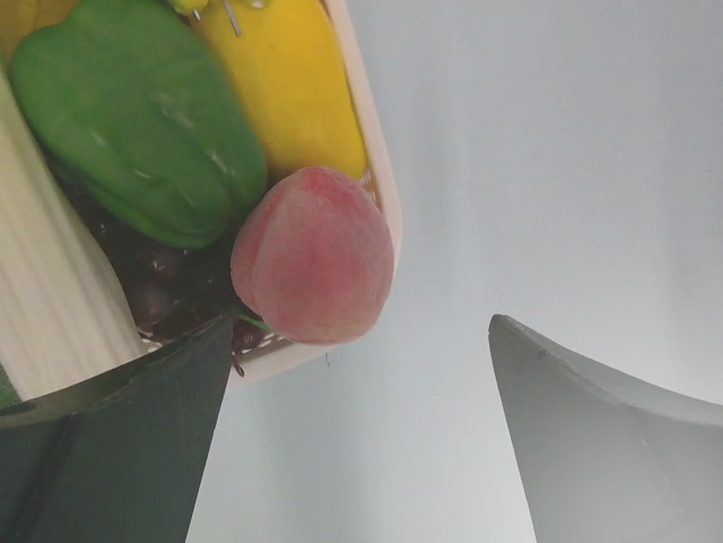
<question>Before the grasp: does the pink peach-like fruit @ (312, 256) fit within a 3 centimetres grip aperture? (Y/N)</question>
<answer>N</answer>
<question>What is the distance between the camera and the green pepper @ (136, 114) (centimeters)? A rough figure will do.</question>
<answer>16 centimetres from the camera.</answer>
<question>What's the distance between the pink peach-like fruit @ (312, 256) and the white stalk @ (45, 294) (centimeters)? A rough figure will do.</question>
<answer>That's roughly 10 centimetres.</answer>
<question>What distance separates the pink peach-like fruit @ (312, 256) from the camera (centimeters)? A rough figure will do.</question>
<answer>17 centimetres from the camera.</answer>
